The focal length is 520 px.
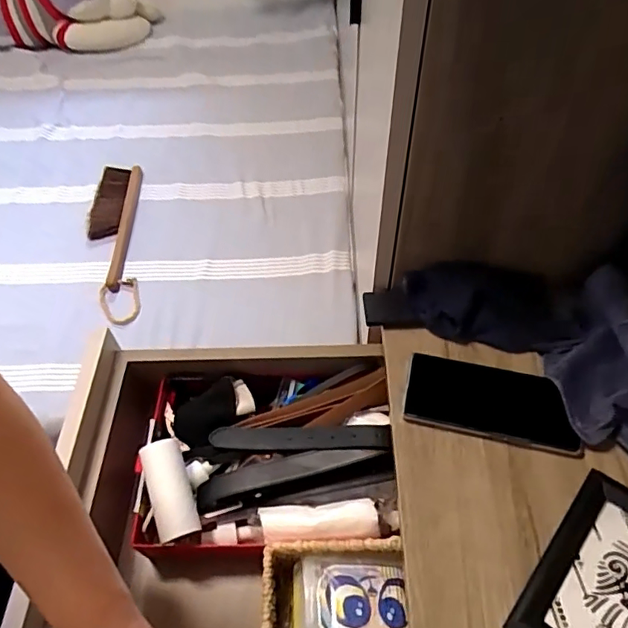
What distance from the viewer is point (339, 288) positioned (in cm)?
97.3

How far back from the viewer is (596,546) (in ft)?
1.389

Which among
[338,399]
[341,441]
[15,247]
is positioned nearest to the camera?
[341,441]

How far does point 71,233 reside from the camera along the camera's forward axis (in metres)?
1.067

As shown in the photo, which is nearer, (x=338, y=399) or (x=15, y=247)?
(x=338, y=399)

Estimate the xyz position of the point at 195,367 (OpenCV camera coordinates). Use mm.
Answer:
(-144, 65, 634)

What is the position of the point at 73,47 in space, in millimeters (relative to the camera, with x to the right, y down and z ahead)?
(-675, -746, 1471)

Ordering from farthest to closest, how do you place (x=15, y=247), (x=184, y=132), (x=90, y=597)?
1. (x=184, y=132)
2. (x=15, y=247)
3. (x=90, y=597)

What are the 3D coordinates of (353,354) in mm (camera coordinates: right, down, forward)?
(46, 48, 623)

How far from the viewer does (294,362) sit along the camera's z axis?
627 mm

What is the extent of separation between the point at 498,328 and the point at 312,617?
13.13 inches

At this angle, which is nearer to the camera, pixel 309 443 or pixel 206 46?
pixel 309 443

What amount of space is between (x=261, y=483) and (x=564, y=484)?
0.967 feet

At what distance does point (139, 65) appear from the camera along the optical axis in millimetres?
1474

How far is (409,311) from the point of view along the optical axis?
56.0 cm

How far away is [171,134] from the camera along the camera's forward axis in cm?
119.7

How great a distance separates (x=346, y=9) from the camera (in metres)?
1.504

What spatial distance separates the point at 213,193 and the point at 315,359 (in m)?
0.629

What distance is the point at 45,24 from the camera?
1.452 metres

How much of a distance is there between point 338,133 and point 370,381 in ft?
2.451

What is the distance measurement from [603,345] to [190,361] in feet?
1.464

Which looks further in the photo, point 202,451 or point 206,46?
point 206,46

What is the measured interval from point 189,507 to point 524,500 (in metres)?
0.329
